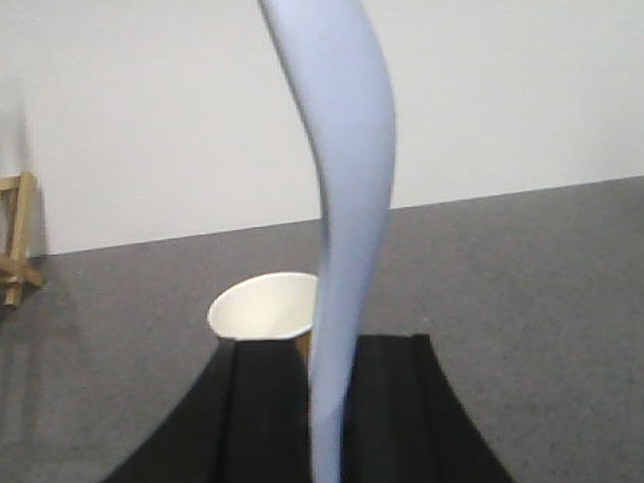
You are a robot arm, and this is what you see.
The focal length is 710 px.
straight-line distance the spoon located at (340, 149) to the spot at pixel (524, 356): 56.9 centimetres
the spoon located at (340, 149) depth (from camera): 9.5 centimetres
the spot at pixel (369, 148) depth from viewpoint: 9.7 centimetres
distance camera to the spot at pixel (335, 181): 9.6 centimetres
